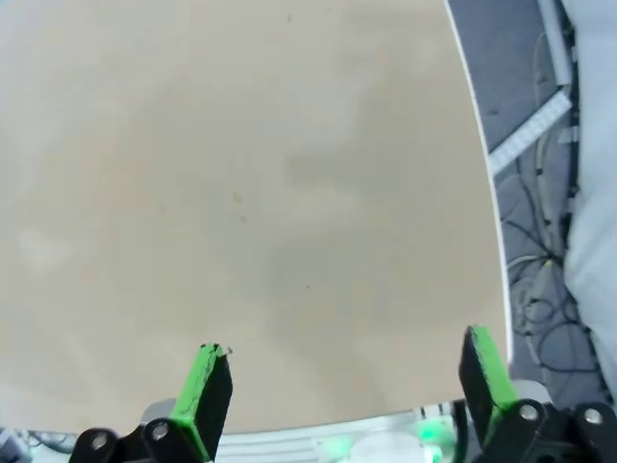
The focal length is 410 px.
[request] Range to the spot at pixel (x=581, y=130), in centimeters? Roughly is fine. Digits only.
[reply] 100
[request] Give the depth of the spot at pixel (x=177, y=72) relative to the camera. Report lengths in centimeters. Roughly is fine. Digits only.
[reply] 35
[request] Need to know the nearer one: the spot at pixel (x=35, y=255) or the spot at pixel (x=558, y=329).
[reply] spot at pixel (x=35, y=255)
